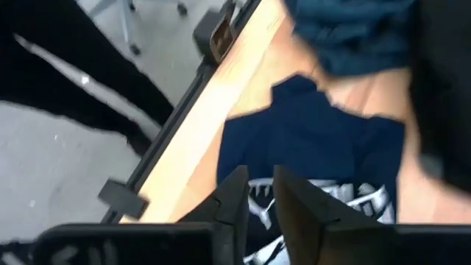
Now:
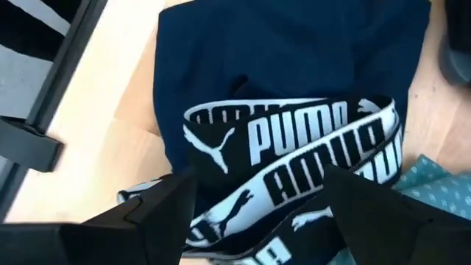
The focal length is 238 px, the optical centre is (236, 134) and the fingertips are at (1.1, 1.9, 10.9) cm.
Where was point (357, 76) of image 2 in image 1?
[357, 168]
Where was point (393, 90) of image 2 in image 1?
[383, 178]
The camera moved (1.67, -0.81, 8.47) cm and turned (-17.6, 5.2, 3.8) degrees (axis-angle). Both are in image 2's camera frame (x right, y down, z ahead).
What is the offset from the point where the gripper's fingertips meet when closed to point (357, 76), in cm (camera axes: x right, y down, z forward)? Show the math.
Match in image 1: (357, 168)
Lens distortion: small
Without the rotation = (357, 168) rotated by (17.6, -5.2, -3.8) degrees = (331, 87)
Disparity in x = 331 - 357 = -26 px
Pixels from centre = 331 - 236 = 95 px
Depth = (focal length * move right - pixels from centre * move ahead) / disparity = (238 * 1.67 - 95 * 8.47) / (-26) = (397.46 - 804.65) / (-26) = -407.19 / (-26) = 15.7 cm
Right of the camera = (x - centre x) * depth / focal length = (357 - 236) * 15.7 / 238 = 8.0 cm
Down from the camera = (y - centre y) * depth / focal length = (76 - 134) * 15.7 / 238 = -3.8 cm
From the fingertips = (right, down, depth) - fingertips = (8.0, -3.8, 15.7) - (1.1, 1.9, 10.9) = (6.9, -5.7, 4.8) cm
If I closed now, would that point be between the fingertips? no
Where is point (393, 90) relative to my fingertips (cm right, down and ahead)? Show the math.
Match in image 1: (383, 178)
Lens distortion: small
Without the rotation = (383, 178) rotated by (17.6, -5.2, -3.8) degrees = (354, 95)
Disparity in x = 354 - 393 = -39 px
Pixels from centre = 354 - 236 = 118 px
Depth = (focal length * move right - pixels from centre * move ahead) / disparity = (238 * 1.67 - 118 * 8.47) / (-39) = (397.46 - 999.46) / (-39) = -602 / (-39) = 15.4 cm
Right of the camera = (x - centre x) * depth / focal length = (393 - 236) * 15.4 / 238 = 10.2 cm
Down from the camera = (y - centre y) * depth / focal length = (90 - 134) * 15.4 / 238 = -2.8 cm
From the fingertips = (right, down, depth) - fingertips = (10.2, -2.8, 15.4) - (1.1, 1.9, 10.9) = (9.1, -4.7, 4.5) cm
If I closed now, would that point be between the fingertips? no
